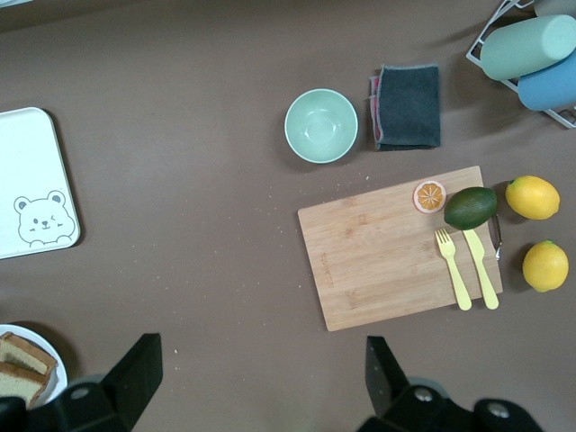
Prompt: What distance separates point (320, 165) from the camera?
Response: about 633mm

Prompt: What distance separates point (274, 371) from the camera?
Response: about 687mm

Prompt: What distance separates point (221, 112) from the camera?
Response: about 630mm

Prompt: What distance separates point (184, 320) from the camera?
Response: about 685mm

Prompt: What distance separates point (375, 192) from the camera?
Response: about 618mm

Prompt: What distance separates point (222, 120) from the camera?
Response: about 632mm

